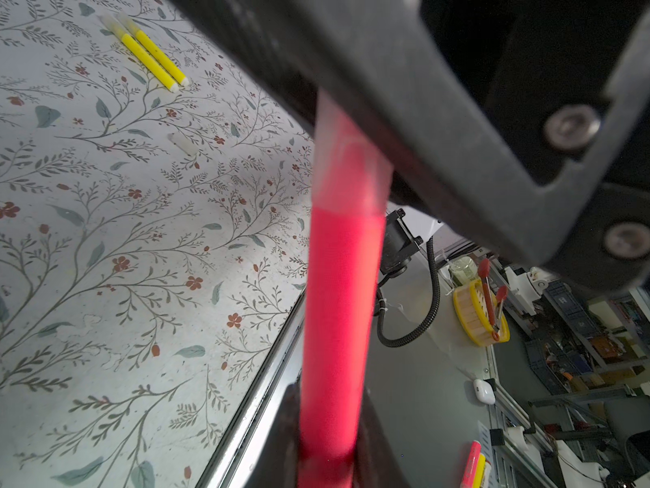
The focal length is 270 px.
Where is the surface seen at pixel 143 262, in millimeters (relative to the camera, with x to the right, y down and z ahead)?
(-199, 19, 303)

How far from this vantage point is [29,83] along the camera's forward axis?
310mm

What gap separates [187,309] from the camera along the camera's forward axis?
309 mm

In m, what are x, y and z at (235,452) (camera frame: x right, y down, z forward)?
(-0.089, 0.194, 0.276)

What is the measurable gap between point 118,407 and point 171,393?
0.041 meters

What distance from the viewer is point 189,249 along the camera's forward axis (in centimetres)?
34.3

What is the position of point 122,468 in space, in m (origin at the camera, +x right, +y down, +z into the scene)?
(-0.162, 0.169, 0.222)

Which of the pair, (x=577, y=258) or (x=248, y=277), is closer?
(x=577, y=258)

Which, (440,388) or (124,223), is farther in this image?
(440,388)

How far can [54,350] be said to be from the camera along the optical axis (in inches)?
8.97

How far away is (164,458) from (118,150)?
32.4 cm

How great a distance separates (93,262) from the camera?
273 mm

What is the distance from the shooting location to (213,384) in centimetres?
29.1

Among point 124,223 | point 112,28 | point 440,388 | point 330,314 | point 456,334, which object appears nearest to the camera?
point 330,314

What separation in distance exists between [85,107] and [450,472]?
0.733 meters

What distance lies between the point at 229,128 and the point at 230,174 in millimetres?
104

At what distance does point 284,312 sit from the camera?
1.281 feet

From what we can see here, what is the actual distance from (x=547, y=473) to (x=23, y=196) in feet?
3.536

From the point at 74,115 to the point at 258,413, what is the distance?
0.391 metres

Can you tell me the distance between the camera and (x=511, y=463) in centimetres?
58.4

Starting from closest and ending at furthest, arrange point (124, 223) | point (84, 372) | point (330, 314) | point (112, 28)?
point (330, 314) → point (84, 372) → point (124, 223) → point (112, 28)

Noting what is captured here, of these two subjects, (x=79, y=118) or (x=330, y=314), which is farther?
(x=79, y=118)

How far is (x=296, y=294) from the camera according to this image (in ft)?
1.381
